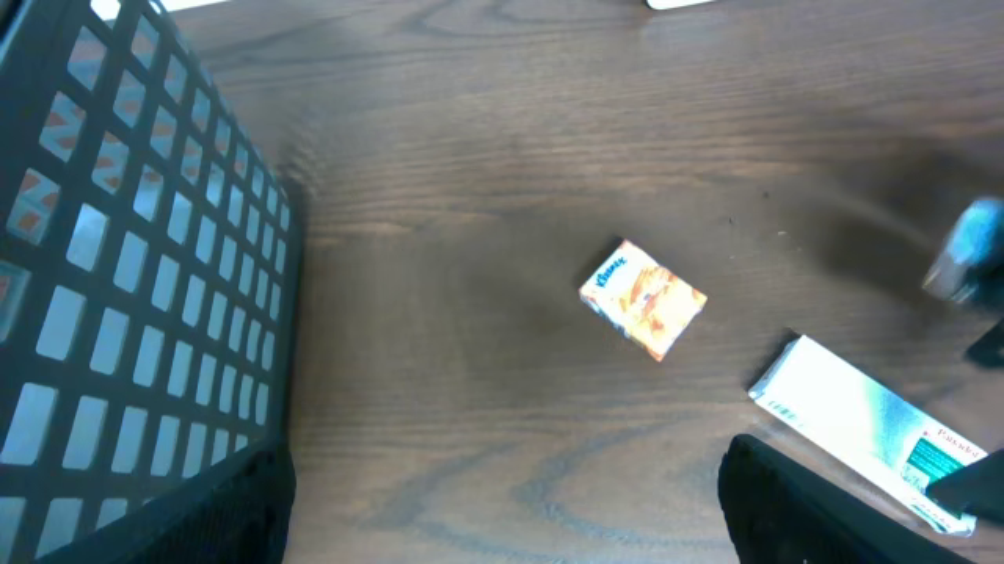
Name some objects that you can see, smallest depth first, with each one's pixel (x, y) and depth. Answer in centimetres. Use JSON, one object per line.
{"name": "dark green plastic basket", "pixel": [151, 253], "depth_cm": 23.7}
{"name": "white rectangular box", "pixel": [822, 397], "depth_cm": 33.4}
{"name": "small orange white box", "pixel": [651, 306], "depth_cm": 35.7}

